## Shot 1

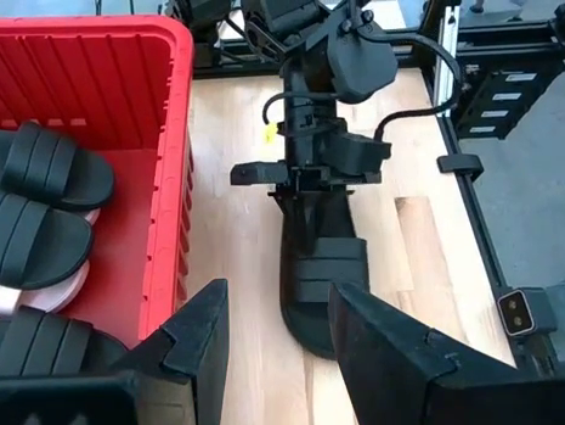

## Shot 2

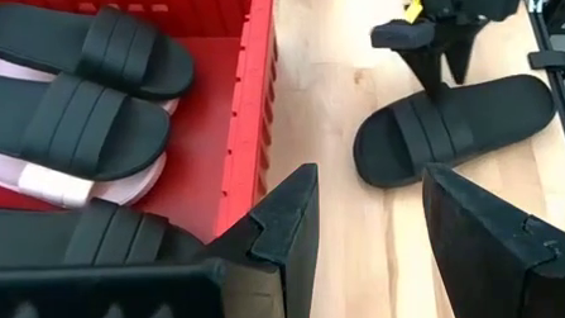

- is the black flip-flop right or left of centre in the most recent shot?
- left
